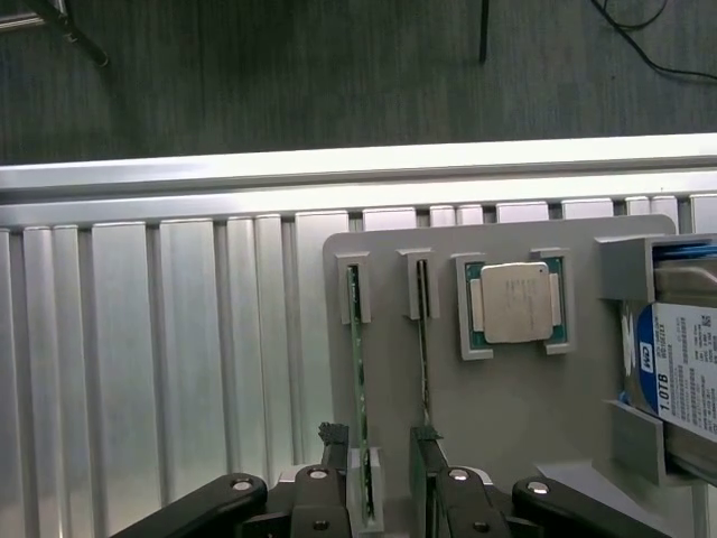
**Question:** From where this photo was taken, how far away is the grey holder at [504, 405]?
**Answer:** Depth: 10.0 inches.

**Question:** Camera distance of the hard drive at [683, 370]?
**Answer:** The hard drive at [683, 370] sits about 8.1 inches away.

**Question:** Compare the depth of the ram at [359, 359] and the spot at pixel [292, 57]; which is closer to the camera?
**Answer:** the ram at [359, 359]

